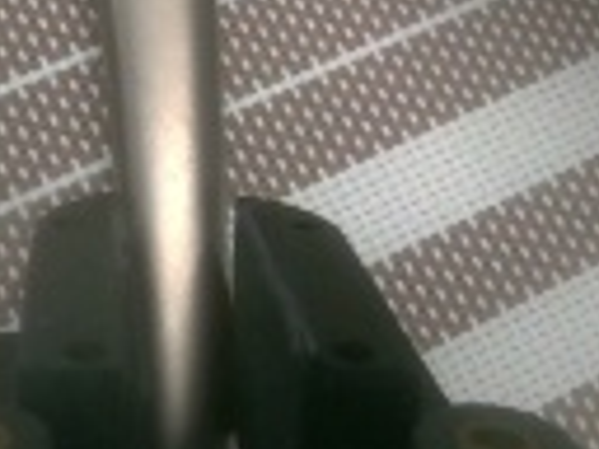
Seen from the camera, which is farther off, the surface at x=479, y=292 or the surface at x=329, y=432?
the surface at x=479, y=292
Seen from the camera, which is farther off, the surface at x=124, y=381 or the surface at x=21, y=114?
the surface at x=21, y=114
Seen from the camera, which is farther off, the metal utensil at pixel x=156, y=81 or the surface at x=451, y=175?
the surface at x=451, y=175
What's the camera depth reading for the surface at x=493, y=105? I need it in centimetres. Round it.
13 centimeters
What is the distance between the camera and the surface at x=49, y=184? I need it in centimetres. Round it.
11 centimeters
